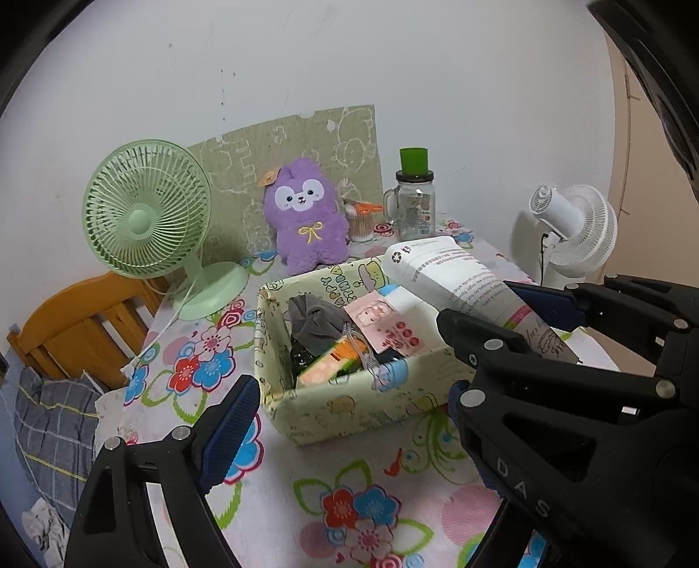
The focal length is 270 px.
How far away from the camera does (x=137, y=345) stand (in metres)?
0.59

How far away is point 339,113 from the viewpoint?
1.459ft

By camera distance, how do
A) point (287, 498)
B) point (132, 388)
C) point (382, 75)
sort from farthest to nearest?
point (382, 75)
point (132, 388)
point (287, 498)

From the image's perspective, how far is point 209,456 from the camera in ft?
0.22

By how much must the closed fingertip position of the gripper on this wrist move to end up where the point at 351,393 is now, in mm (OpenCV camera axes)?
(0, 27, 53)

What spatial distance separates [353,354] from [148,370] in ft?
1.18

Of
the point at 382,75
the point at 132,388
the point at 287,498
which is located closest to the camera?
the point at 287,498

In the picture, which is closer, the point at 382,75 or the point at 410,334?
the point at 410,334

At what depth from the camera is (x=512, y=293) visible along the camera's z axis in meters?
0.11

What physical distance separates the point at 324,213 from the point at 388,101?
298 millimetres

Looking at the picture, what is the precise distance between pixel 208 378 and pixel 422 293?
0.32 metres

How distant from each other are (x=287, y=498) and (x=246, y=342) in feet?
0.76

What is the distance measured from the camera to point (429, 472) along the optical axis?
20.4 cm

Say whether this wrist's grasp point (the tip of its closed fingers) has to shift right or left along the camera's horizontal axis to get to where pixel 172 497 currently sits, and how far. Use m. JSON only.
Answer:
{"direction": "left", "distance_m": 0.047}

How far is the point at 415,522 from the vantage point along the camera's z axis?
17.0 cm

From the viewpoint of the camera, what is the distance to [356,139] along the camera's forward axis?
0.49m

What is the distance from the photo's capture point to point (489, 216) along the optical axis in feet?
2.23

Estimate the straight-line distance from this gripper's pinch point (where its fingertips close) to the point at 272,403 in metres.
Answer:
0.08

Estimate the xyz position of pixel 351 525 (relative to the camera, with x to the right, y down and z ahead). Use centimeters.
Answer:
(-0.1, 19.1, 17.6)

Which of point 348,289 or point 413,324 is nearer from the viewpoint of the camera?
point 413,324

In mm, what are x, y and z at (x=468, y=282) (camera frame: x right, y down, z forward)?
(56, -11, 119)

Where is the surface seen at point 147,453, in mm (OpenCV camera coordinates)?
(-68, 49, 60)

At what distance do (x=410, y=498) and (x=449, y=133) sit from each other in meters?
0.69

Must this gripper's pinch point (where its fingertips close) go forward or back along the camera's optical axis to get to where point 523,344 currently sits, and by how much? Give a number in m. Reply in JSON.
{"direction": "back", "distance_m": 0.049}

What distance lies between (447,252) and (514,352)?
0.234ft

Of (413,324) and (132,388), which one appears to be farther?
(132,388)

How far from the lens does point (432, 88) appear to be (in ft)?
1.44
